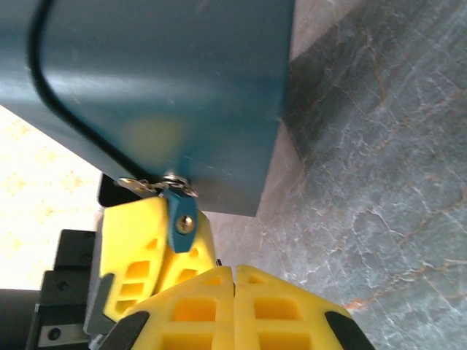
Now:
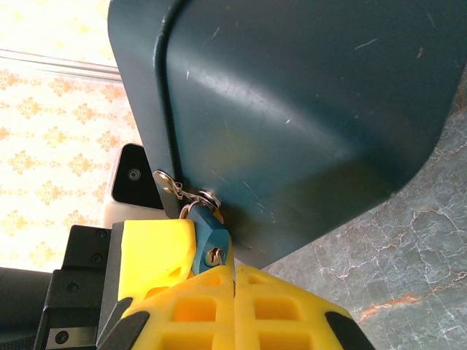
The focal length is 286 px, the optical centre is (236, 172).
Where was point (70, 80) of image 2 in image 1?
hidden
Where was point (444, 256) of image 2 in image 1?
[381, 258]
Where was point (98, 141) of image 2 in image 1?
hidden
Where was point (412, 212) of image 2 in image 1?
[352, 213]
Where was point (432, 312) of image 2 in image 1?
[375, 318]
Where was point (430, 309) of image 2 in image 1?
[373, 315]
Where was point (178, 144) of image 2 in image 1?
moved
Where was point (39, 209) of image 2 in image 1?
[34, 229]
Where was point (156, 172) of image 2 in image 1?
moved
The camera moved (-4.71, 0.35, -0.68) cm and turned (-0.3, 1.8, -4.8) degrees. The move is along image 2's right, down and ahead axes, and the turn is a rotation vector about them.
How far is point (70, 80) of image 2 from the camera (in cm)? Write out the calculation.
Same point in image 1: hidden, so can't triangulate
Depth by eye ≈ 75.4 cm
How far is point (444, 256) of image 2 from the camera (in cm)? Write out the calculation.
Same point in image 1: (381, 258)
Lens distortion: small
With the camera's turn undone = (381, 258) rotated by (0.3, -1.8, 4.8) degrees = (362, 266)
Shift in x = 362 - 444 = -82 px
Pixels from centre = 362 - 236 = 126 px
Depth = (focal length × move right - pixels from centre × move ahead) / shift = (286 × (-4.71) - 126 × (-0.68)) / (-82) = (-1347.06 - (-85.68)) / (-82) = -1261.38 / (-82) = 15.4 cm
